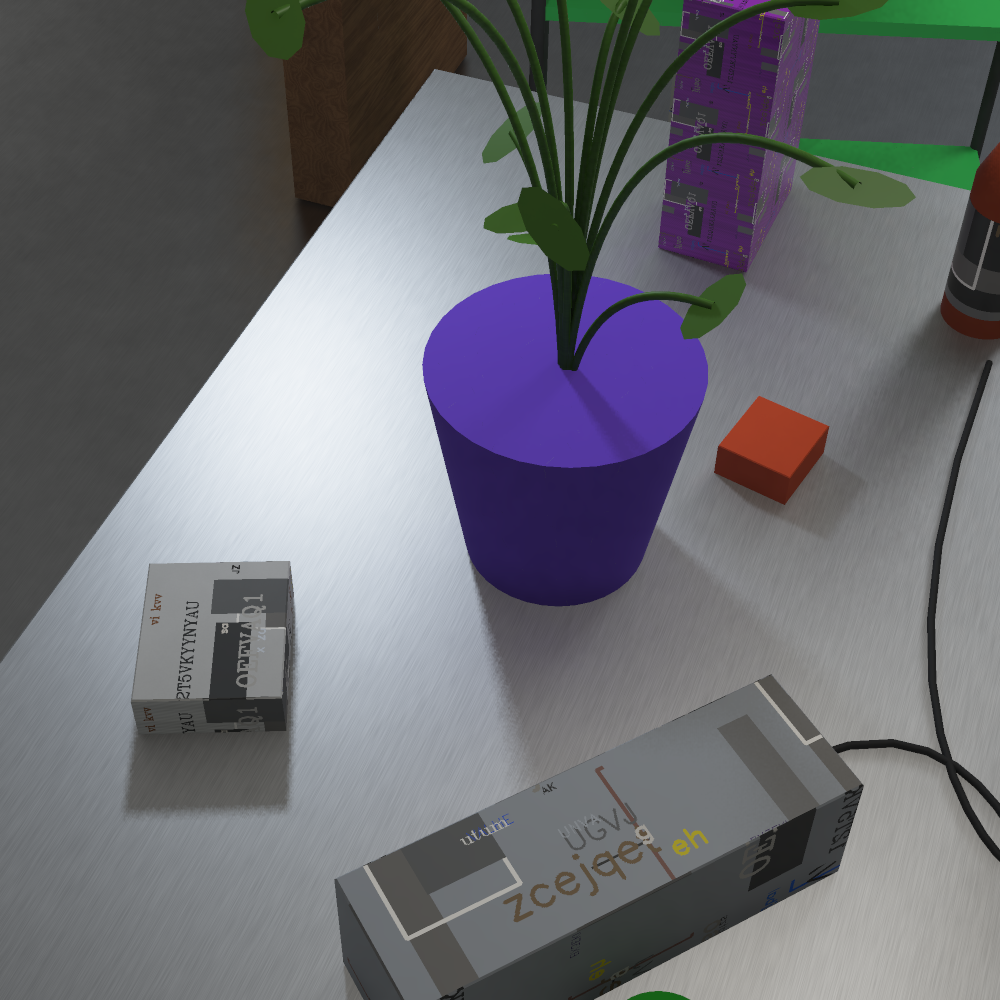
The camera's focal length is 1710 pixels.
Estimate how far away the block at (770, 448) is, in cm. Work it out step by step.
Physical size ≈ 4.8 cm
Endpoints: (731, 430), (811, 467)
Apparent size = √((811 - 731)² + (467 - 430)²) = 88 px
Depth = focal length · physical size / apparent size = 1710 · 4.8 / 88 = 93.3 cm
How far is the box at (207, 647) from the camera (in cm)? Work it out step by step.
Physical size ≈ 7.4 cm
Endpoints: (138, 647), (290, 647)
Apparent size = 290 - 138 = 152 px
Depth = focal length · physical size / apparent size = 1710 · 7.4 / 152 = 83.2 cm
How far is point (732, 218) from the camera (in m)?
1.056
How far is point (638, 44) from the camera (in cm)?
249.7
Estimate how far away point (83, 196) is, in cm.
223.1
